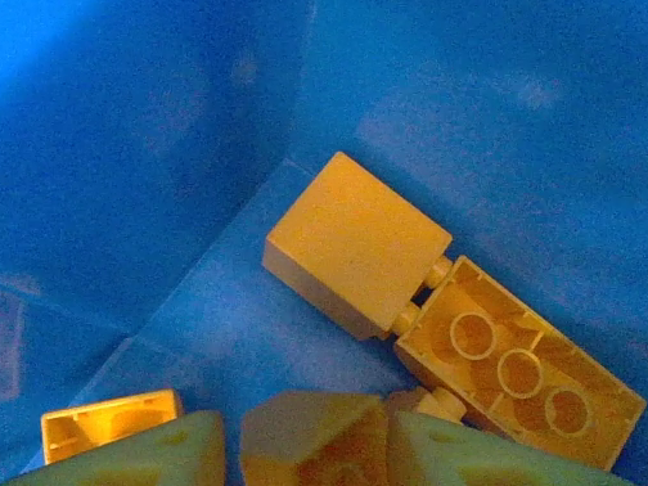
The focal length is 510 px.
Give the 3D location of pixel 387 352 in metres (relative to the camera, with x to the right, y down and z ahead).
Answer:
(0.019, 0.034, 0.155)

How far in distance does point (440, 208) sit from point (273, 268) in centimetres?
5.1

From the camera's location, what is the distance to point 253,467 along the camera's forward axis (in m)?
0.086

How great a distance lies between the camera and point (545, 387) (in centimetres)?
14.1

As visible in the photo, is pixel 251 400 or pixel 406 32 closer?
pixel 406 32

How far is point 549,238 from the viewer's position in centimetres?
11.7

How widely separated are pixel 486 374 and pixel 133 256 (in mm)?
98

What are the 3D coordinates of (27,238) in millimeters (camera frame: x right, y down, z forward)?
(-41, -1, 67)

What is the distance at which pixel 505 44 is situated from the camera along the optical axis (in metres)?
0.084

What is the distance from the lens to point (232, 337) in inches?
5.89

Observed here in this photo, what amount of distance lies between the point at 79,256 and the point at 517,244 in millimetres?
99

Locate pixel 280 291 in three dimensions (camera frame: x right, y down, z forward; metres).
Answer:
(-0.013, 0.015, 0.155)

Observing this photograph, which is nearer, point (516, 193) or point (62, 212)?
point (62, 212)

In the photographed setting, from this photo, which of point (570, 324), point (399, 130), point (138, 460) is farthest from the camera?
point (570, 324)

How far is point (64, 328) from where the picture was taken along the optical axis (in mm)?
98

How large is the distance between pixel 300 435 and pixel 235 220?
0.083 meters

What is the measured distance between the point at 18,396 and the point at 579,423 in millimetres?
137

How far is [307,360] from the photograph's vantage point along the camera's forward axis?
151 mm

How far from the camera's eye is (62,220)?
7.1 cm

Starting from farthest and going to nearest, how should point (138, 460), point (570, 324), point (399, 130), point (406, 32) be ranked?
point (570, 324) > point (399, 130) > point (406, 32) > point (138, 460)

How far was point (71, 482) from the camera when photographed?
0.209 ft

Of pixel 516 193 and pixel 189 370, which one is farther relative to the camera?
pixel 189 370

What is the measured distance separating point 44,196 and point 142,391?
0.094 m
